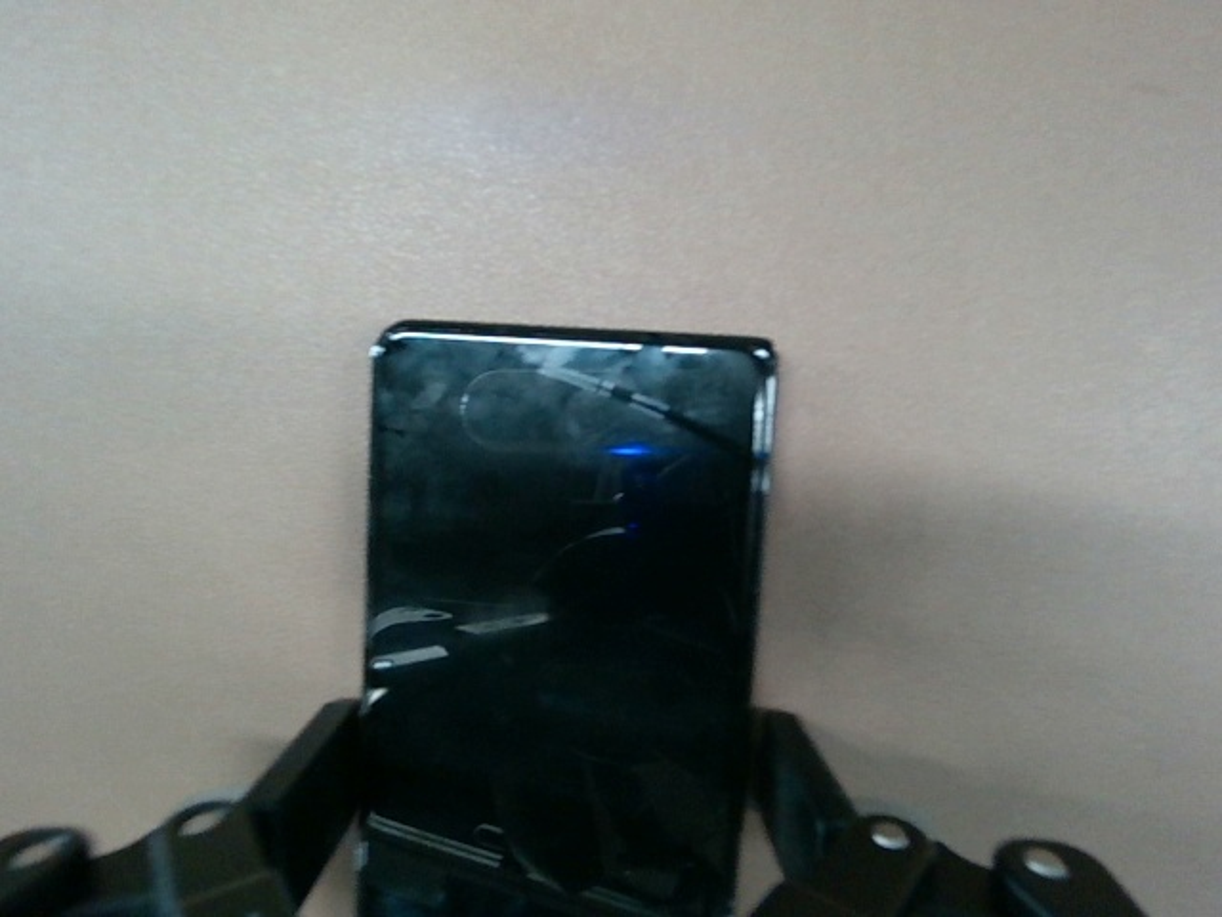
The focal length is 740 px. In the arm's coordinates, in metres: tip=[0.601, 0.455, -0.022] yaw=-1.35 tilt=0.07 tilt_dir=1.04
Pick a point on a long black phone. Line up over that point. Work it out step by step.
Long black phone: pixel (568, 612)
Where the gripper would land: (567, 730)
Error right in the image: about 0.004 m
Error up in the image: about 0.034 m
Image right, in the arm's axes = (cos(yaw), sin(yaw)) = (cos(-1.35), sin(-1.35)) = (0.219, -0.976)
Image up, in the arm's axes = (-sin(yaw), cos(yaw)) = (0.976, 0.219)
Move = error right * image right + error up * image up = 0.004 * (0.219, -0.976) + 0.034 * (0.976, 0.219) = (0.034, 0.004) m
New position = tip + move = (0.601, 0.455) + (0.034, 0.004) = (0.635, 0.459) m
Length of the move = sqrt(0.034^2 + 0.004^2) = 0.034 m
Lined up before moving (within 0.02 m)? 0.034 >= 0.02, so no
